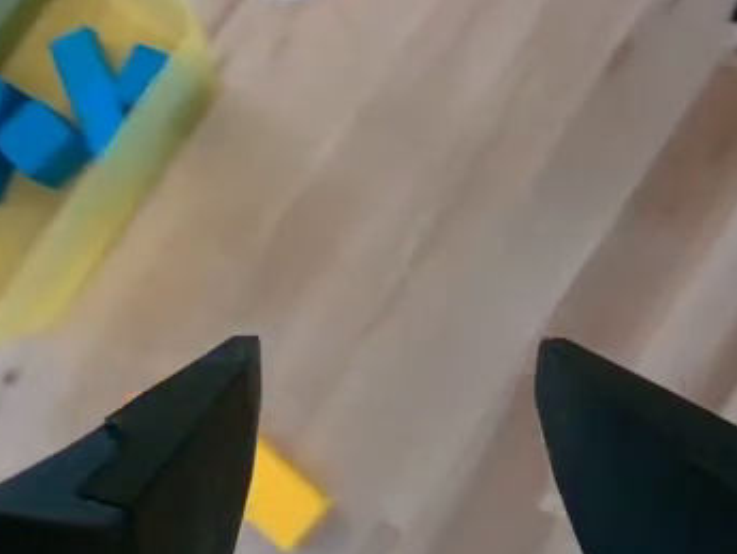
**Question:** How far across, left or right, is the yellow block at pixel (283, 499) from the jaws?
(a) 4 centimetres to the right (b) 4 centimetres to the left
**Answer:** (b)

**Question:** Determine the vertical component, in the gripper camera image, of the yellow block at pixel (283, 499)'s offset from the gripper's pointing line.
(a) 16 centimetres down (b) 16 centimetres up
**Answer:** (a)

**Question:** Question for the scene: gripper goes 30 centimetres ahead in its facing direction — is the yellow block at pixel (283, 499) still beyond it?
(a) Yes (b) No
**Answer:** (b)

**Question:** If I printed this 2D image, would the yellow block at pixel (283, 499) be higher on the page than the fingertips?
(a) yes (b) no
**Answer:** (b)

